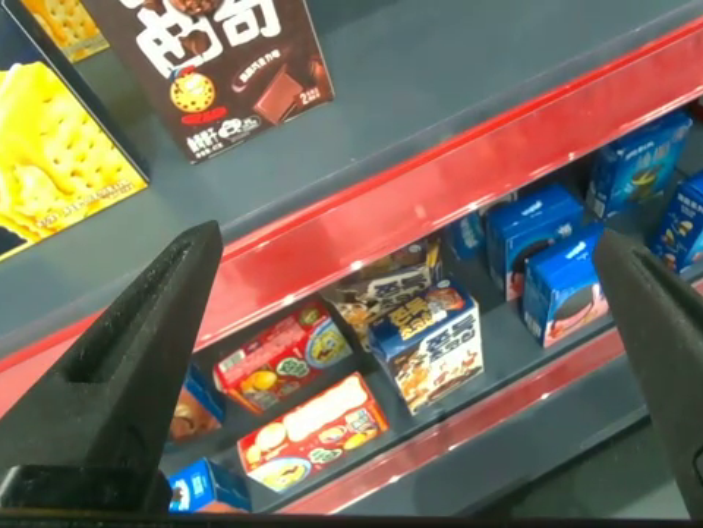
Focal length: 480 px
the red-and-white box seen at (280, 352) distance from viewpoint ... 0.573 metres
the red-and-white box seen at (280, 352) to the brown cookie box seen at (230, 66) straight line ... 0.393 metres
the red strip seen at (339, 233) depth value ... 0.244 metres
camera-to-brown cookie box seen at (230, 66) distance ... 0.236 metres
